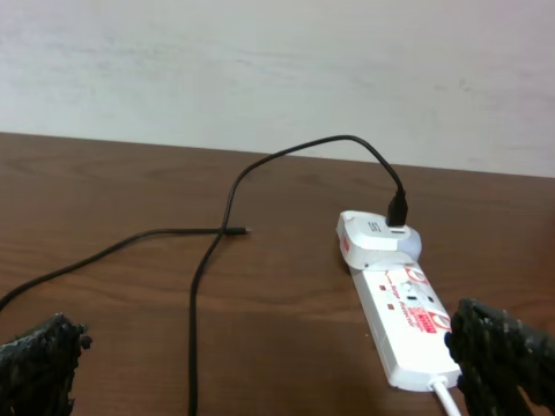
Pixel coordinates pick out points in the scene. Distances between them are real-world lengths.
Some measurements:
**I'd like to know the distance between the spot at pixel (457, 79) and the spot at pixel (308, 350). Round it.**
47 cm

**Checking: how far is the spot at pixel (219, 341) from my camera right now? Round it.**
29 cm

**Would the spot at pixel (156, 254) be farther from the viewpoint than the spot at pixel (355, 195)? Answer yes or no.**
no

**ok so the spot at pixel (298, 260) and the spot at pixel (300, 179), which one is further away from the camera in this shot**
the spot at pixel (300, 179)

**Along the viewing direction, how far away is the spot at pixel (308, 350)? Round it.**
29 cm

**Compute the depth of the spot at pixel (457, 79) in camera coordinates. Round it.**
56 cm

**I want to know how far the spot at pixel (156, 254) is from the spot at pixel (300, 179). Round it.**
25 cm

